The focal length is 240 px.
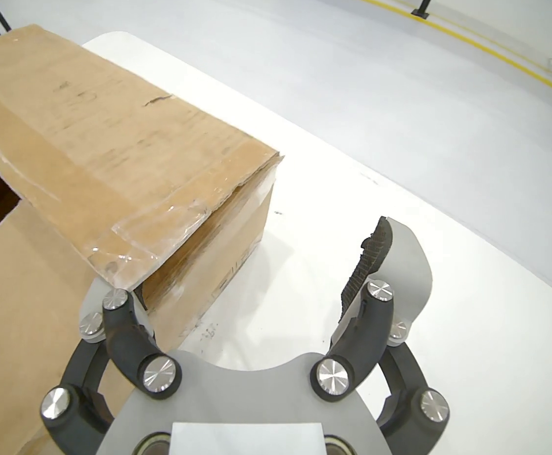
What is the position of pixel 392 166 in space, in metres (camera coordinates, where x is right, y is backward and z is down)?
(0.581, -1.191, -0.307)

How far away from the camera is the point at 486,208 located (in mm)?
1151

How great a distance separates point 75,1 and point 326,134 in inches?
99.11

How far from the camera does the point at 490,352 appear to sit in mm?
271

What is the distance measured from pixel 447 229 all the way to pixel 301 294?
0.226 m

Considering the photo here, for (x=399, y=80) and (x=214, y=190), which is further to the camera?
(x=399, y=80)

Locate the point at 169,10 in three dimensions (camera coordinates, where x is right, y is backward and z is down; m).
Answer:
(-0.837, -1.614, -1.715)

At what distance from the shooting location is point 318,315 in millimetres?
269

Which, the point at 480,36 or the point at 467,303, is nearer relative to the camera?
the point at 467,303

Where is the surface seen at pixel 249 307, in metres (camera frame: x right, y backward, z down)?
(-0.033, -0.266, 0.090)

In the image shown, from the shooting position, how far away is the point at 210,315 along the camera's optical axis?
0.259 m

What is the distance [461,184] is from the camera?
46.90 inches

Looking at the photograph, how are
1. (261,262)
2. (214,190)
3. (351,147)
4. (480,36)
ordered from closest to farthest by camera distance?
1. (214,190)
2. (261,262)
3. (351,147)
4. (480,36)

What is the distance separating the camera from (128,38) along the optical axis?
0.436 meters

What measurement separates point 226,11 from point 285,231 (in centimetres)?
220.0

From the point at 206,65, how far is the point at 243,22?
598mm

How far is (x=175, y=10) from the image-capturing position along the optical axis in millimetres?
1619

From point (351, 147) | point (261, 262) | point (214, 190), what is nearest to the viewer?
point (214, 190)

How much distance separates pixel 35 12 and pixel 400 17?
3.127 meters

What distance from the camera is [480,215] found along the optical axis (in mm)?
1130

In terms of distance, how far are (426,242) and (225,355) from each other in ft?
0.935

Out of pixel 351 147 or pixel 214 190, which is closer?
pixel 214 190

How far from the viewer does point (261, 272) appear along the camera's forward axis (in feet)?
0.922
